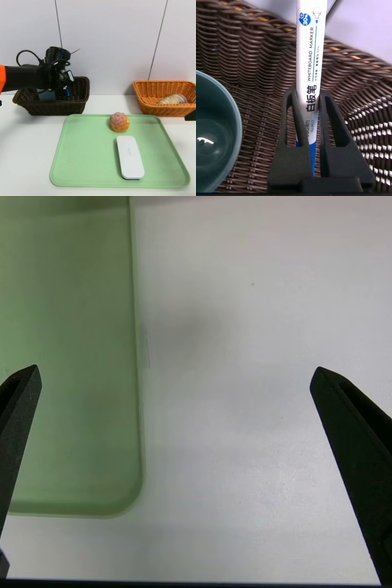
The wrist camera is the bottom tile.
Query: distance camera the green tray at 65,359
Reply in plain English.
Result: Roughly 0.256 m from the viewpoint.
Query: Where along the depth axis is pixel 167,380, counting from the camera? Reply in plain English.
Result: Pixel 167,380 sits about 0.258 m away.
Query: camera to pixel 98,405 distance pls
Reply in plain English.
Result: About 0.259 m.
Query: Distance, pixel 389,332 to the green tray at 65,359? Reply in plain English.
Result: I'd say 0.225 m.
